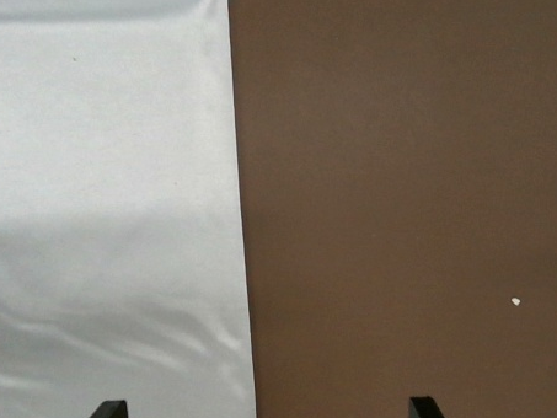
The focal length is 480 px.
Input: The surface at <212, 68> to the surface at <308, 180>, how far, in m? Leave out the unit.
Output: 0.146
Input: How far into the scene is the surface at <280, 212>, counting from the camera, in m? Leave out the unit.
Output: 0.496
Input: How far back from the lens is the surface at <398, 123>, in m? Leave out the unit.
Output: 0.496
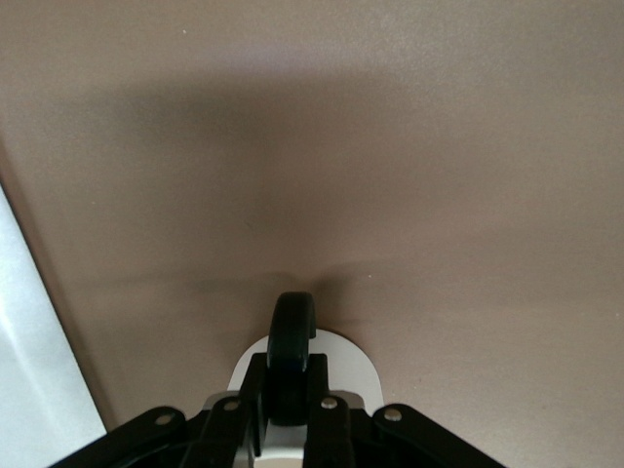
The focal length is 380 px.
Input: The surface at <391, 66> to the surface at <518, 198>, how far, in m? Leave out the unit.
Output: 0.089
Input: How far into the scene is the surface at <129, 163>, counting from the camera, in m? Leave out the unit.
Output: 0.185
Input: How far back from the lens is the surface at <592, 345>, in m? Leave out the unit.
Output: 0.213
